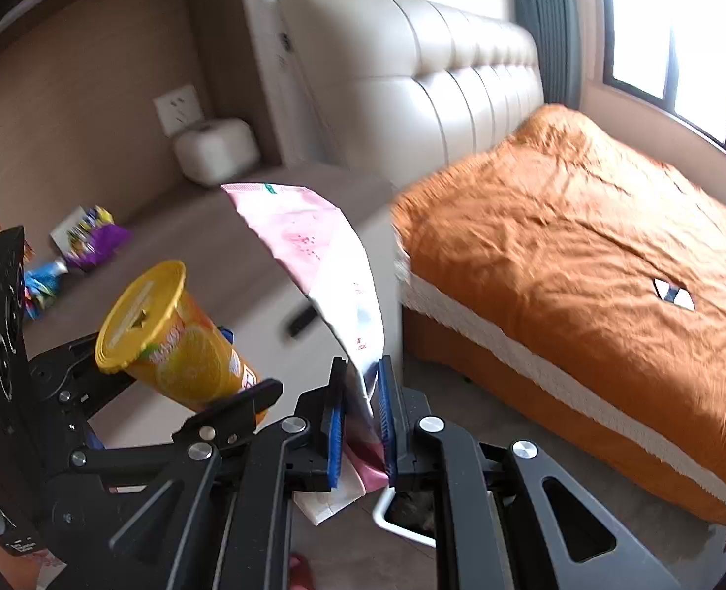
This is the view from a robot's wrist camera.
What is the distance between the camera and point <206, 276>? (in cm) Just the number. 28.5
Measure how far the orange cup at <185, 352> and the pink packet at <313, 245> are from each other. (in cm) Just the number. 6.4
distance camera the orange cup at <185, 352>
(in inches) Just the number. 3.9
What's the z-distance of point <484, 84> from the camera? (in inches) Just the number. 32.2
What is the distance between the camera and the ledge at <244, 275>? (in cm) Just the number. 27.7
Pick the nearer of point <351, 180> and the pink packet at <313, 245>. pink packet at <313, 245>
